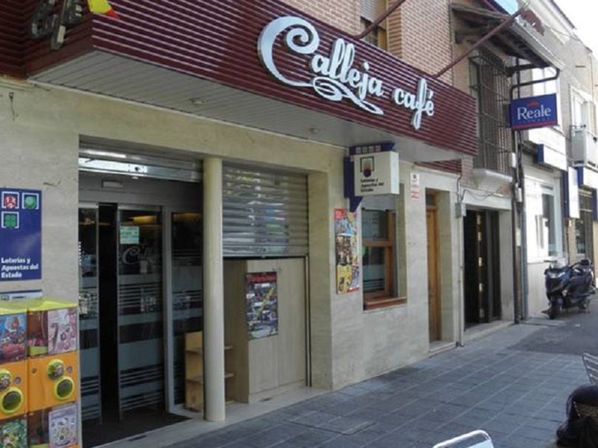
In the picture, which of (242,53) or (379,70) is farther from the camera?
(379,70)

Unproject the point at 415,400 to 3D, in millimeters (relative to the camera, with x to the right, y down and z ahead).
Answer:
(1333, 2022, 7040)

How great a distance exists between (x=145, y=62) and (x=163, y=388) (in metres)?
3.82

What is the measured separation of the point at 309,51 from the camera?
552 centimetres

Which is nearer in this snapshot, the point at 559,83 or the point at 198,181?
the point at 198,181

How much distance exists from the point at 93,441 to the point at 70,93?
3.08m

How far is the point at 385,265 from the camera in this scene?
923 centimetres

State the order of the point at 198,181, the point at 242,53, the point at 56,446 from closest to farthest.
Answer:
the point at 56,446 → the point at 242,53 → the point at 198,181

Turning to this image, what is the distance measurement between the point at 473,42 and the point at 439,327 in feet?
17.1

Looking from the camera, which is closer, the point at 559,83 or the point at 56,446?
the point at 56,446

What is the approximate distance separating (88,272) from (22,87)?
2.09 meters

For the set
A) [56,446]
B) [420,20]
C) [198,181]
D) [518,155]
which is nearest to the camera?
[56,446]

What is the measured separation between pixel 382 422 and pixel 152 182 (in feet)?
11.2

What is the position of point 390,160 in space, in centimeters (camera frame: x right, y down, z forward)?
(110, -76, 737)

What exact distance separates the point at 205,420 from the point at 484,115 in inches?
330

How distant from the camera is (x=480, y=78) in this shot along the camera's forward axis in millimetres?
11997

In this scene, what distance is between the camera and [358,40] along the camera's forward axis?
6.18m

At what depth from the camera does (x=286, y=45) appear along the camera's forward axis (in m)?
5.32

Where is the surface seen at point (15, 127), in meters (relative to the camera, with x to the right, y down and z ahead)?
(-2.03, -0.69, 4.52)

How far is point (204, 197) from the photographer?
6.32 meters

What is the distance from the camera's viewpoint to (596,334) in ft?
36.5

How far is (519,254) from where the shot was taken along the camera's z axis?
13.3 m

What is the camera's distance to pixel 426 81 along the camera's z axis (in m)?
7.46
